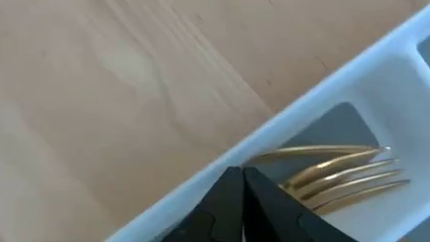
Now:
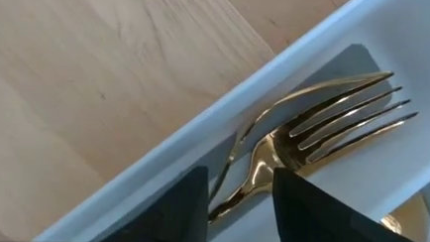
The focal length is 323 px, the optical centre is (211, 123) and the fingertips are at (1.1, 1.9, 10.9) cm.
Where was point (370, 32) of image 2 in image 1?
[356, 92]
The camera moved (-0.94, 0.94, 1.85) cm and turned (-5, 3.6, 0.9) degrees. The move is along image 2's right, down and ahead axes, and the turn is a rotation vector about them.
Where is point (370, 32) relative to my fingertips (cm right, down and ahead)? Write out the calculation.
In image 1: (356, 92)
Lens distortion: small
Without the rotation = (356, 92) rotated by (5, -3.6, -0.9) degrees = (333, 62)
Parallax in x = 333 - 370 = -37 px
Pixels from centre = 333 - 211 = 122 px
Depth = (focal length * move right - pixels from centre * move ahead) / parallax = (323 * (-0.94) - 122 * 1.85) / (-37) = (-303.62 - 225.7) / (-37) = -529.32 / (-37) = 14.3 cm
Right of the camera = (x - centre x) * depth / focal length = (370 - 211) * 14.3 / 323 = 7.0 cm
Down from the camera = (y - centre y) * depth / focal length = (32 - 123) * 14.3 / 323 = -4.0 cm
Offset = (right, down, depth) - fingertips = (7.0, -4.0, 14.3) - (1.1, 1.9, 10.9) = (5.9, -5.9, 3.4) cm
Between the fingers? no
